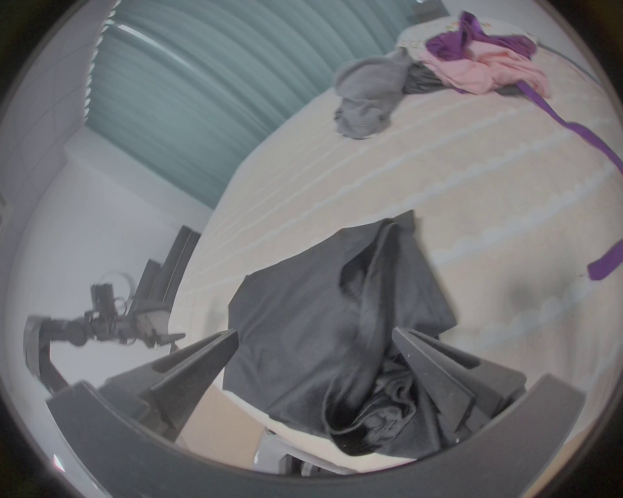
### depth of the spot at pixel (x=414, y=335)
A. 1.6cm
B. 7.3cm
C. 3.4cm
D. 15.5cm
B

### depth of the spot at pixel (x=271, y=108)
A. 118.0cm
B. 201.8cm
A

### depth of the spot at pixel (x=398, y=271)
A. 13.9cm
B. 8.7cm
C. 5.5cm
A

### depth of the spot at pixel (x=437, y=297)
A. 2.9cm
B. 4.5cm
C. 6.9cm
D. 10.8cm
D

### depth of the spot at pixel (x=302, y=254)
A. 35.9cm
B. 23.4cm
B

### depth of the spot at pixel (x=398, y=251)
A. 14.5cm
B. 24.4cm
A

